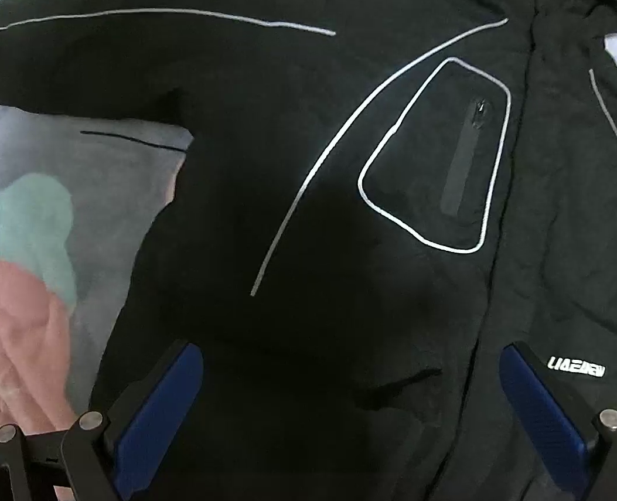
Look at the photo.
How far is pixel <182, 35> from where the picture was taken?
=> about 22.5 centimetres
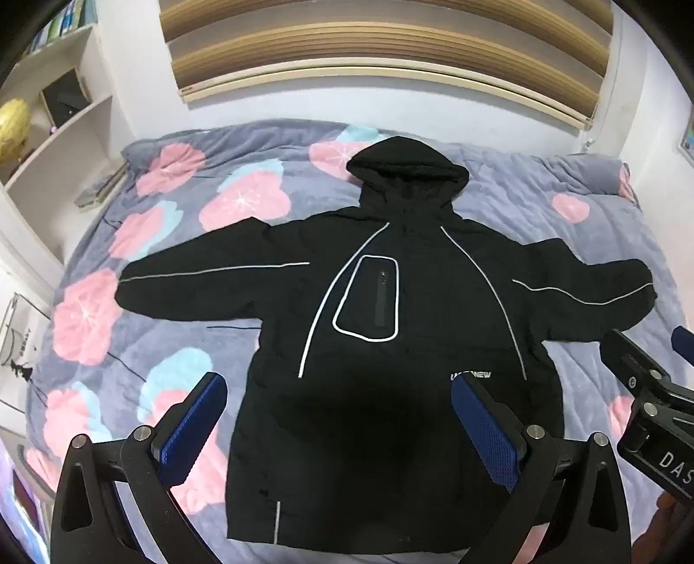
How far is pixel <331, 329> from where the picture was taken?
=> about 41.9 centimetres
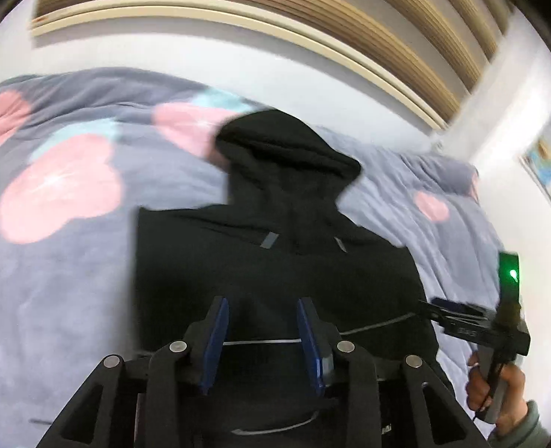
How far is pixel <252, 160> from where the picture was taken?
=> about 38.5 centimetres
